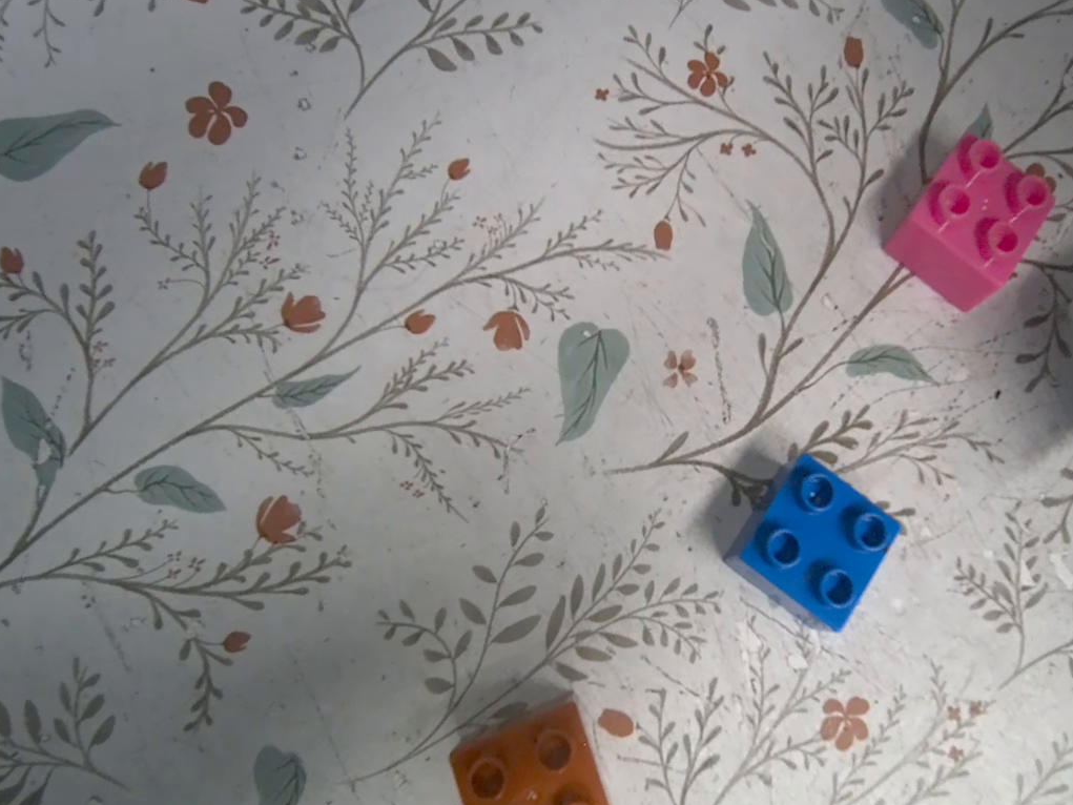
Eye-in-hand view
### Work out the camera-relative left/right, up/down and forward/back move that takes the pink end brick located at (961, 242) to the spot where the blue brick located at (813, 544) is. Use cm.
4.4 centimetres left / 7.7 centimetres down / 1.5 centimetres back

### Robot gripper fingers open to 6 centimetres: is the pink end brick located at (961, 242) narrow enough to fit between them?
yes

### Assess: is the blue brick located at (813, 544) too wide for a finger spread of 5 centimetres?
no

